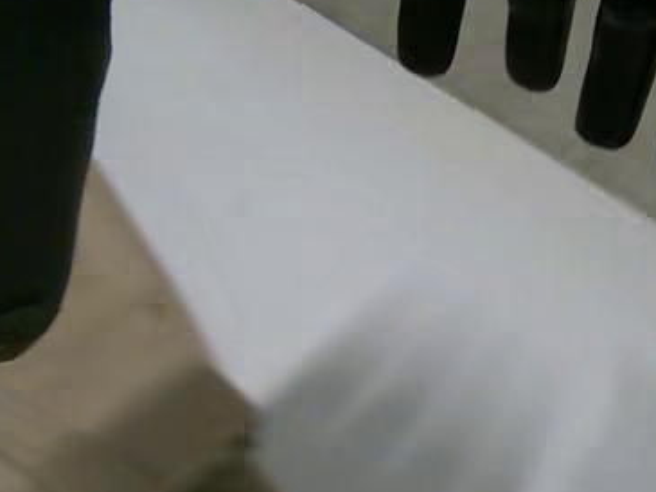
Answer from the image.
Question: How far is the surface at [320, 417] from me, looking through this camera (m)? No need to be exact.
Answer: Approximately 0.25 m.

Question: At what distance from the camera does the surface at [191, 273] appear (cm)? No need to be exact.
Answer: Approximately 29 cm.

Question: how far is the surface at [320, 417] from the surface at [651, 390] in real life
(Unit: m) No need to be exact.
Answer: Approximately 0.20 m.

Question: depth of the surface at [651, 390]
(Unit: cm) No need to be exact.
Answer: Approximately 35 cm.

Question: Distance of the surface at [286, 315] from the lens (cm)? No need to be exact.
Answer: Approximately 29 cm.

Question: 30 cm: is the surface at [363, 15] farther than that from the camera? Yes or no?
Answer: Yes.

